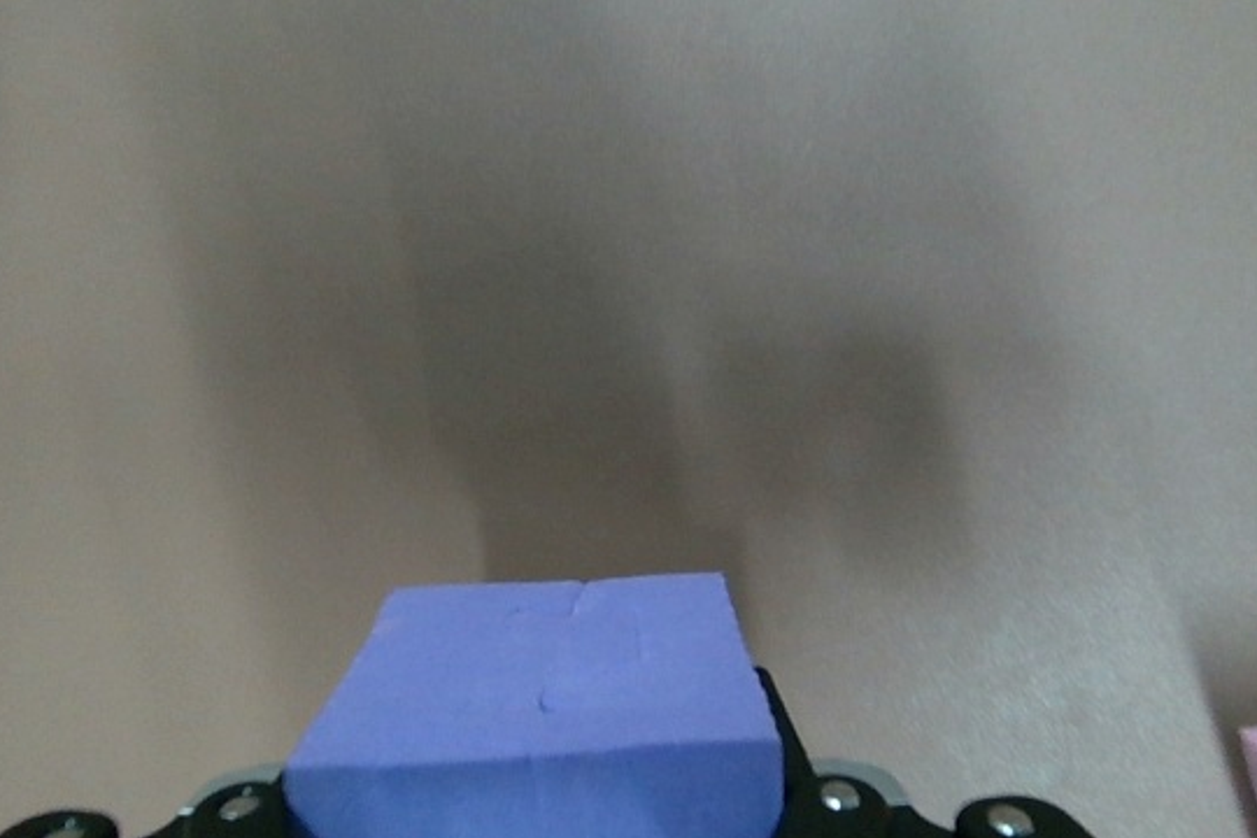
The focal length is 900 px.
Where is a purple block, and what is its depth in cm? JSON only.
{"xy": [536, 755], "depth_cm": 11.3}
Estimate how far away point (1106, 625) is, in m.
0.20
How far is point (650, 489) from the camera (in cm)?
22.6
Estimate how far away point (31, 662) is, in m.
0.28
